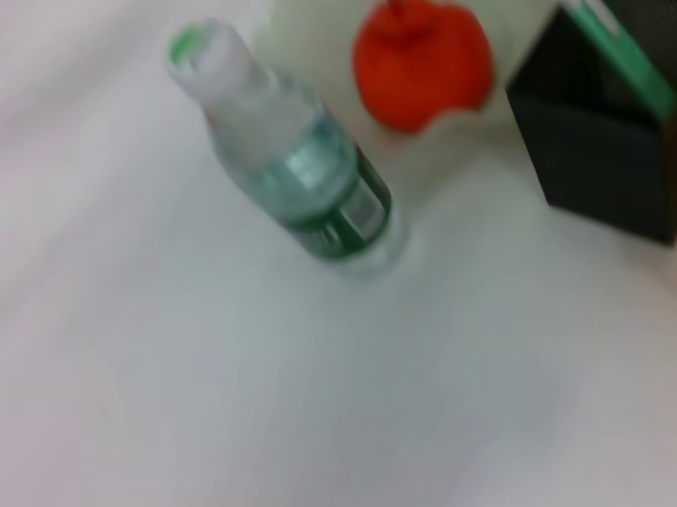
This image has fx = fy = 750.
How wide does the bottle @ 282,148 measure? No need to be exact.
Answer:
From the image, the width of the bottle @ 282,148 is estimated at 0.06 m.
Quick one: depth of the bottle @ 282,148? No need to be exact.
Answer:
From the lens, the bottle @ 282,148 is about 0.34 m away.
